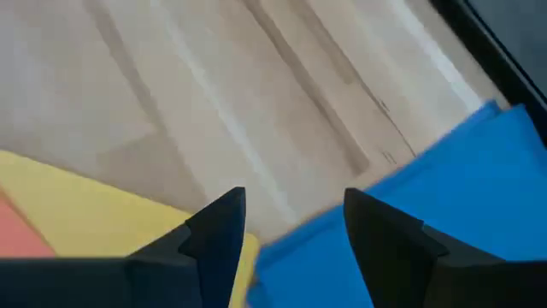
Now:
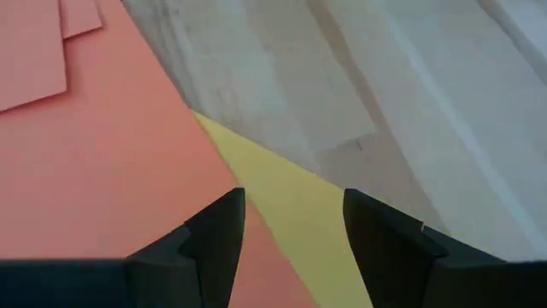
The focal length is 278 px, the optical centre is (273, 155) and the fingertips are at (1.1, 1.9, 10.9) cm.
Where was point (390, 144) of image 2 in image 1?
[165, 142]
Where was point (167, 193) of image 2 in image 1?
out of view
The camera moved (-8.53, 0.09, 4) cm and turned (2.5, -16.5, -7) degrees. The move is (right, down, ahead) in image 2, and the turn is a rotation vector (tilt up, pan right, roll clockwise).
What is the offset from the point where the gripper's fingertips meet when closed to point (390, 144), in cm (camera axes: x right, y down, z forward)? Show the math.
In image 1: (165, 142)
Lens distortion: small
Without the rotation = (165, 142) rotated by (-2.5, 16.5, 7) degrees = (251, 147)
Shift in x = 251 - 390 = -139 px
Pixels from centre = 251 - 273 = -22 px
Depth = (focal length * move right - pixels from centre * move ahead) / shift = (278 * (-8.53) - (-22) * 4) / (-139) = (-2371.34 - (-88)) / (-139) = -2283.34 / (-139) = 16.4 cm
Right of the camera = (x - centre x) * depth / focal length = (390 - 273) * 16.4 / 278 = 6.9 cm
Down from the camera = (y - centre y) * depth / focal length = (144 - 155) * 16.4 / 278 = -0.6 cm
Offset = (right, down, depth) - fingertips = (6.9, -0.6, 16.4) - (1.1, 1.9, 10.9) = (5.8, -2.5, 5.5) cm
Between the fingers? no
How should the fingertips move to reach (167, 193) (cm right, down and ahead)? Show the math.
In image 1: out of view, so can't triangulate
Estimated depth ≈ 15.4 cm
Right of the camera = (x - centre x) * depth / focal length = (167 - 273) * 15.4 / 278 = -5.9 cm
Down from the camera = (y - centre y) * depth / focal length = (193 - 155) * 15.4 / 278 = 2.1 cm
Offset = (right, down, depth) - fingertips = (-5.9, 2.1, 15.4) - (1.1, 1.9, 10.9) = (-7.0, 0.2, 4.5) cm
Between the fingers? no
